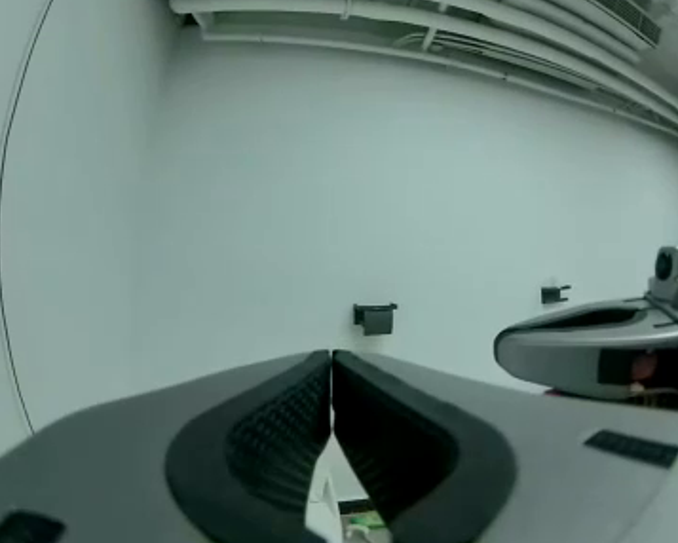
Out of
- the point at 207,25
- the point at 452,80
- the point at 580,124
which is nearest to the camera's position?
the point at 207,25

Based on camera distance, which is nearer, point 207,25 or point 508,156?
point 207,25

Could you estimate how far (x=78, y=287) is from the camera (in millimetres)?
803

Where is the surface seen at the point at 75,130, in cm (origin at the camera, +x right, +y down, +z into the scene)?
(-88.7, -42.7, 65.9)

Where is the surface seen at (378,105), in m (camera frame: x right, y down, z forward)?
(0.231, -0.917, 1.404)

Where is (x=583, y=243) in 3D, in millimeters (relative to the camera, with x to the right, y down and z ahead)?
(1661, -114, 1611)

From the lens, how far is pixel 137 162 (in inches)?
43.99

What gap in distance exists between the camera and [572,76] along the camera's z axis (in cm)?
153.5

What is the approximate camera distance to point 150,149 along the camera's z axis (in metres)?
1.204

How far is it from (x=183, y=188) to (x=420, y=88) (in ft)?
4.807

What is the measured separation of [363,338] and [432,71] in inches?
64.61

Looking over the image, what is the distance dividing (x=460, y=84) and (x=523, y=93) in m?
0.559

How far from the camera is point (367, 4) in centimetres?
103.8

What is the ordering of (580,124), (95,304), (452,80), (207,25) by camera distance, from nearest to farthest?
(95,304)
(207,25)
(452,80)
(580,124)

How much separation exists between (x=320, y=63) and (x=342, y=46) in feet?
0.561

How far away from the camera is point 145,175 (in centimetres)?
119.9

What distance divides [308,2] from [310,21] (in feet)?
1.250

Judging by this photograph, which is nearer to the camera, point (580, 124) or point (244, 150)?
point (244, 150)

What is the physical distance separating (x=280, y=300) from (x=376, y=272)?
18.56 inches

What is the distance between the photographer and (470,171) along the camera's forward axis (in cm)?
147.9

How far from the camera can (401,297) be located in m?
1.387

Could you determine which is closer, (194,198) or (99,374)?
(99,374)

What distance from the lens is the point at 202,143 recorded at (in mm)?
1248
